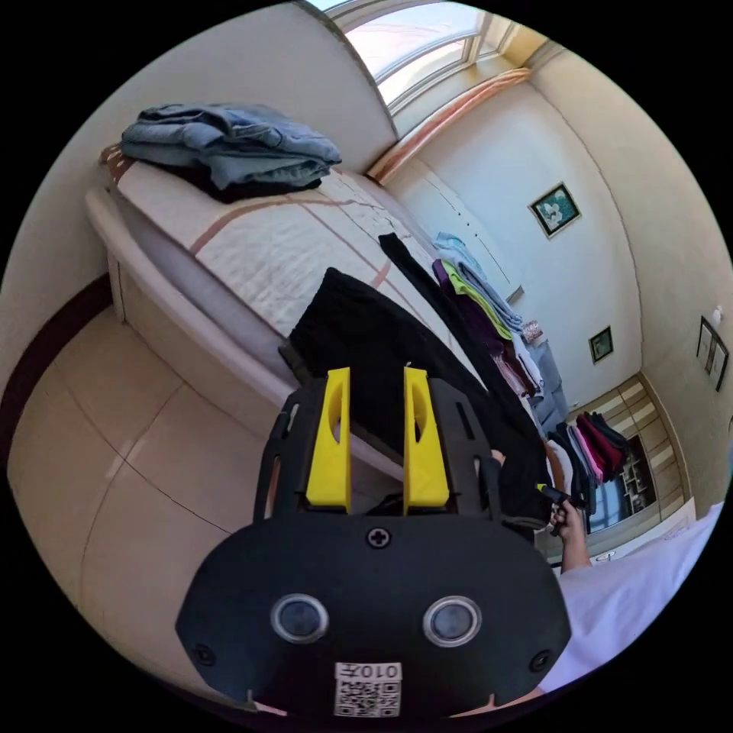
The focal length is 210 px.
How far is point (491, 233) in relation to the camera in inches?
96.25

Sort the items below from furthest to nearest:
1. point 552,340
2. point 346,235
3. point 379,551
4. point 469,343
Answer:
point 552,340 > point 469,343 > point 346,235 > point 379,551

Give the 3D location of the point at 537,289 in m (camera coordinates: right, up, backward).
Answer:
(2.756, 1.383, -2.727)

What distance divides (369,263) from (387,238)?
270 millimetres

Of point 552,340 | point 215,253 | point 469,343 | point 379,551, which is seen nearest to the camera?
point 379,551

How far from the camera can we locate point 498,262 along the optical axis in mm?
2679

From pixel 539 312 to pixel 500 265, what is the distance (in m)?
1.149

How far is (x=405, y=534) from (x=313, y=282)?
31.6cm

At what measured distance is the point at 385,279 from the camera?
0.456m

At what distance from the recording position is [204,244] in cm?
21.8

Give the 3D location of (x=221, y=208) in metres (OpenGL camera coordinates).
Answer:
(-0.237, 0.262, -0.229)

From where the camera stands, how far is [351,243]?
0.430 metres

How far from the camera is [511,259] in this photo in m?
2.595

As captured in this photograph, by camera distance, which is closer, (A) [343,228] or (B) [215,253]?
(B) [215,253]

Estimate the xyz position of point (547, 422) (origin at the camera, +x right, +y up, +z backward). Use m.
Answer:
(3.864, -1.083, -3.619)

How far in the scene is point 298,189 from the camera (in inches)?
16.17

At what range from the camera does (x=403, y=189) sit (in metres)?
2.309

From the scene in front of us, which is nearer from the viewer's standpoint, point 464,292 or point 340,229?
point 340,229

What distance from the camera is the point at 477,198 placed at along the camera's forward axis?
7.147 feet

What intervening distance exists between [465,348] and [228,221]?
646mm

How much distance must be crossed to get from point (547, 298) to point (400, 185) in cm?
296.4

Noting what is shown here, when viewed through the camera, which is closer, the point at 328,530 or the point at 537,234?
the point at 328,530

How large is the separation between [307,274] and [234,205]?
18.9 centimetres
